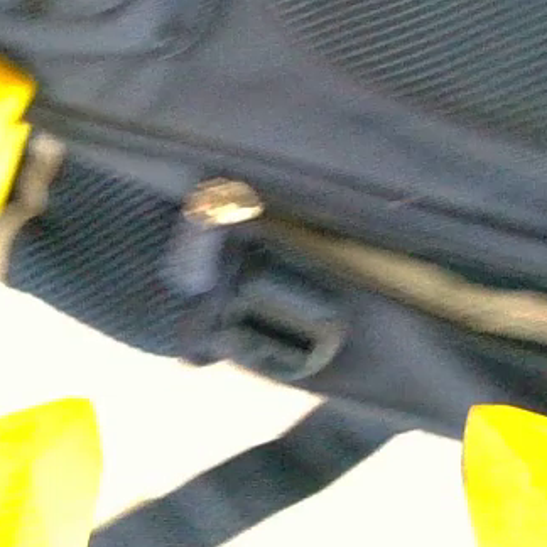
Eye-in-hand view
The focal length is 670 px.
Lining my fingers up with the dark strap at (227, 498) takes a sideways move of 2 cm to the left.
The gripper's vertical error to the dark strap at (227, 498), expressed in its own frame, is 12 cm down.
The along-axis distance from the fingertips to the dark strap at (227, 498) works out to 9 cm.
